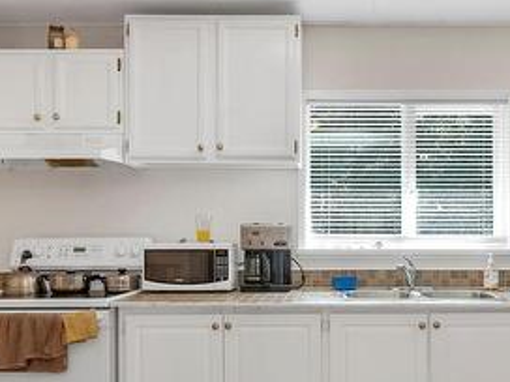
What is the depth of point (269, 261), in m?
3.387
